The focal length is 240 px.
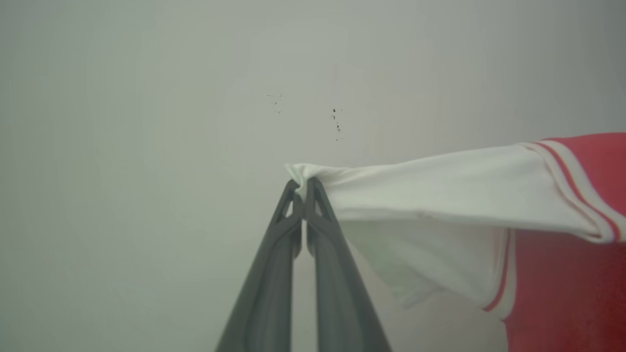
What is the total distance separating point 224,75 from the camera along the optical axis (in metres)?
0.481

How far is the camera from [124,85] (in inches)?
17.74
